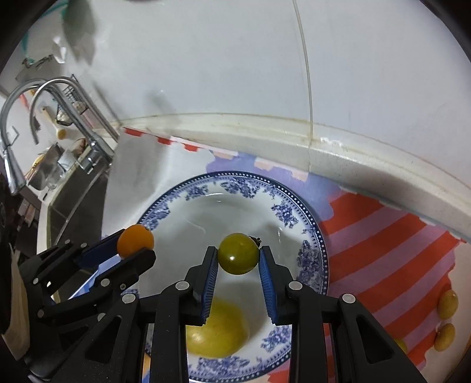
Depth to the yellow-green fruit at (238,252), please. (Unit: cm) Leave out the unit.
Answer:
11.2
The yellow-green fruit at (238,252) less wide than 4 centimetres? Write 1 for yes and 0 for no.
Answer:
1
